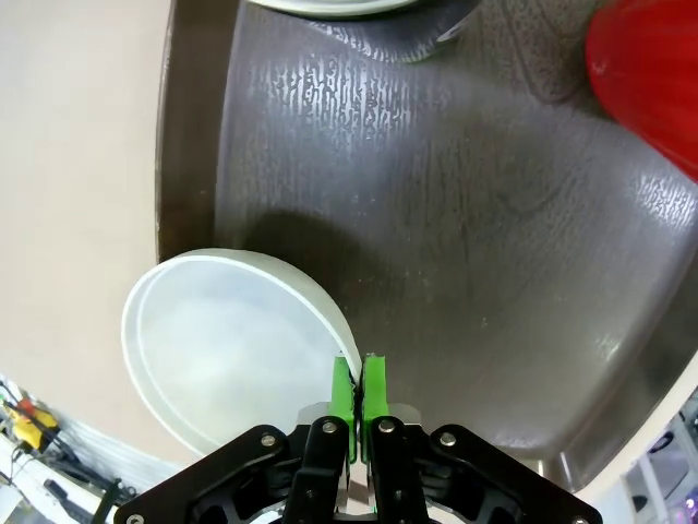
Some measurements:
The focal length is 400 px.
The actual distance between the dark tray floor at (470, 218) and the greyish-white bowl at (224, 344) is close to 12.8 cm.
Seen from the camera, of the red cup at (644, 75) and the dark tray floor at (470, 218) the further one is the dark tray floor.
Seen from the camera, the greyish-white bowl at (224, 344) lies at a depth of 18.0 cm.
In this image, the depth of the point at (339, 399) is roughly 11.8 cm.
